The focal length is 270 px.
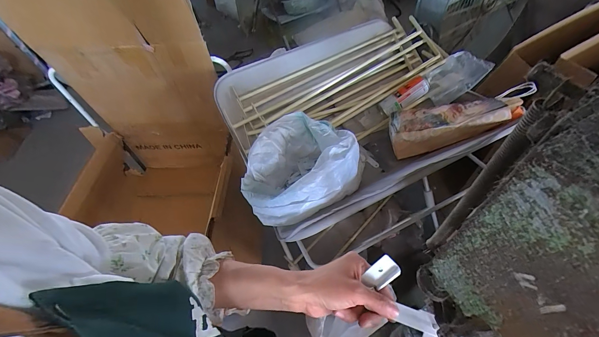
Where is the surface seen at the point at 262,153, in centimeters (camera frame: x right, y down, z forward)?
(-9.2, -3.7, 68.0)

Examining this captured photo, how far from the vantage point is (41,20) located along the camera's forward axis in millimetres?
969

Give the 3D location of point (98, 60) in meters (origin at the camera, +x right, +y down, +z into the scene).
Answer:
(-0.758, -0.408, 1.038)

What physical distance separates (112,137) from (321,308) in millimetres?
1522

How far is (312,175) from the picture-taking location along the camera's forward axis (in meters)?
0.585

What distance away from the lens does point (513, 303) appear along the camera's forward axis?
0.400 ft

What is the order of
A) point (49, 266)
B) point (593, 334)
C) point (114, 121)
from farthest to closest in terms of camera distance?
point (114, 121) → point (49, 266) → point (593, 334)

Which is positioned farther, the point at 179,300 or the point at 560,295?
the point at 179,300

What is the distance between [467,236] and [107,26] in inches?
46.63

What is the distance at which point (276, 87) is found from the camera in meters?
0.961

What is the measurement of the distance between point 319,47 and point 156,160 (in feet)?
3.698

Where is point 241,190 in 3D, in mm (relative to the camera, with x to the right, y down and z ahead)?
(-142, 55, 677)

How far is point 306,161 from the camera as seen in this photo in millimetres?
832

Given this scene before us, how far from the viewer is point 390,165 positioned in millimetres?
837

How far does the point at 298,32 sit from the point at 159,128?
1.591m

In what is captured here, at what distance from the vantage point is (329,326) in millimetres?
1044

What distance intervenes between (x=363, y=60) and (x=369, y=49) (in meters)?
0.075

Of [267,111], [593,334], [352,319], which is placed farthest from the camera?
[267,111]

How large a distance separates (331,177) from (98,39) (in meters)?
0.991

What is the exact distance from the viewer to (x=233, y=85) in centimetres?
100.9

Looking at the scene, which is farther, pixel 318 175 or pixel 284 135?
pixel 284 135

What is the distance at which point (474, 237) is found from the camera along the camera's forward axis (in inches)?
4.95

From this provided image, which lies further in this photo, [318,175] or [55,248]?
[318,175]
